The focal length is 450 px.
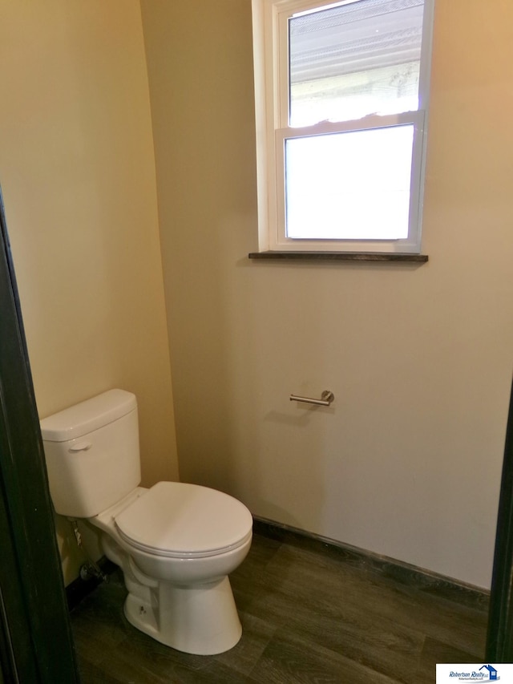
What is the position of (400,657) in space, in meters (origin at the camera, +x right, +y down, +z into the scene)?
(0.48, 1.04, 1.50)

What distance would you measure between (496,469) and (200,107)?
5.68ft

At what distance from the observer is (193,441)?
86.9 inches

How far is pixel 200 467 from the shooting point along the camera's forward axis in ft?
7.30

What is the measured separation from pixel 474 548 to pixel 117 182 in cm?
192

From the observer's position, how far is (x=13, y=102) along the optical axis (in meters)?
1.38

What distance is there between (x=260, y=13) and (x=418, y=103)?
68 cm

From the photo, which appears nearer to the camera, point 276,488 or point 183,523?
point 183,523

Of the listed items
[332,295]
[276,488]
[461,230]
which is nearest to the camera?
[461,230]

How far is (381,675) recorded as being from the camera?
1.45 metres

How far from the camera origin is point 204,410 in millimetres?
2135

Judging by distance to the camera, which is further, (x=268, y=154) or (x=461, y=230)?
(x=268, y=154)

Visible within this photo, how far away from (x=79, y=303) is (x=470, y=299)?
4.46ft

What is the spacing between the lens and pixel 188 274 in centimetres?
200

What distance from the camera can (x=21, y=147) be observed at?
4.64ft

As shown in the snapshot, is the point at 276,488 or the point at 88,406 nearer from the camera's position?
the point at 88,406

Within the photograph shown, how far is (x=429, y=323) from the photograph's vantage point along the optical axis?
156 cm

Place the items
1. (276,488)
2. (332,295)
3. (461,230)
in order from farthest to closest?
(276,488)
(332,295)
(461,230)

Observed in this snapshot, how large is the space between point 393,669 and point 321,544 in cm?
57

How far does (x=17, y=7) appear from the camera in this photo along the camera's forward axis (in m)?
1.36

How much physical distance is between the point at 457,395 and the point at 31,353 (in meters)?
1.45

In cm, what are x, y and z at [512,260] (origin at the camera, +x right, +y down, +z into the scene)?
(79, -25, 139)

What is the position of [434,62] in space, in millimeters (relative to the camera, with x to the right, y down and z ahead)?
(542, -850, 1379)
